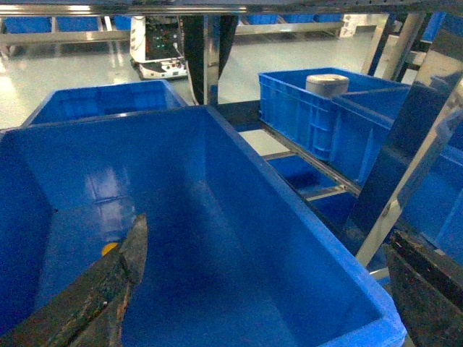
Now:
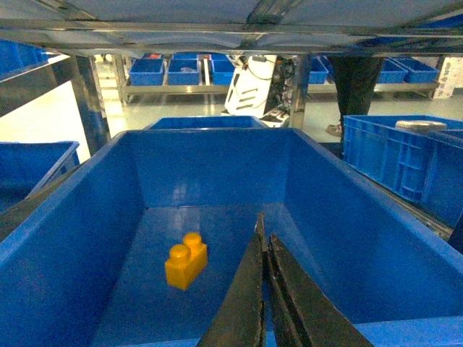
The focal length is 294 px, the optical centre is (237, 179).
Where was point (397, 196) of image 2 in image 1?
[310, 155]
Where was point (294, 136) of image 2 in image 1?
[207, 117]
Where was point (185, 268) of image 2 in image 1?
hidden
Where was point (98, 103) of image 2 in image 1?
out of view
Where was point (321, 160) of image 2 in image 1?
[235, 148]
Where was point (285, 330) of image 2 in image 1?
on the gripper
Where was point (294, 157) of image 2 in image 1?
[210, 137]
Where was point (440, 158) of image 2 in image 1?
[343, 122]
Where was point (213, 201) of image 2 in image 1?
[131, 190]
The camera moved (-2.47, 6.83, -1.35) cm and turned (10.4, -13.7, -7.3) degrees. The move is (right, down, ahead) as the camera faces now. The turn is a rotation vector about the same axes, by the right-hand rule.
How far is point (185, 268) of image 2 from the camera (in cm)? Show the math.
In image 1: hidden, so can't triangulate
Estimated depth ≈ 40.3 cm
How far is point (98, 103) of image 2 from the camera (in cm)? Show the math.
In image 1: out of view, so can't triangulate
Estimated depth ≈ 90.3 cm
